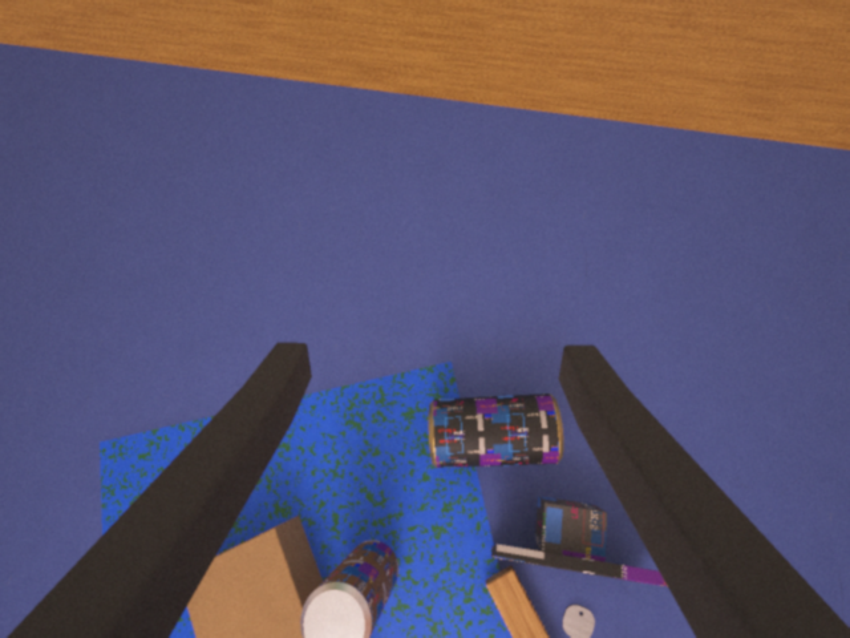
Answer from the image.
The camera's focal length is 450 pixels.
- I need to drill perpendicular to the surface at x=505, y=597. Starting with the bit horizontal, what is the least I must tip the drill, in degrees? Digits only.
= 90
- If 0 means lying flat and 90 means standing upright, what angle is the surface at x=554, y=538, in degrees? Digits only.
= 0
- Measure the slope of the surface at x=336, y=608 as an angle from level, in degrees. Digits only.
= 0
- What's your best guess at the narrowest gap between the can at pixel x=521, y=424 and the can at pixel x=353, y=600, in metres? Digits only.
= 0.093
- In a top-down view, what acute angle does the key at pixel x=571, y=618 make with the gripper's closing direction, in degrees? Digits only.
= 70
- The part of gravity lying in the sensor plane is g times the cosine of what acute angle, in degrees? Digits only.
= 75
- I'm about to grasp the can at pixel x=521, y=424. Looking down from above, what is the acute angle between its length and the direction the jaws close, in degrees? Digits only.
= 3
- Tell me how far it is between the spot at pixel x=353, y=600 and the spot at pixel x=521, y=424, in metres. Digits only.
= 0.194
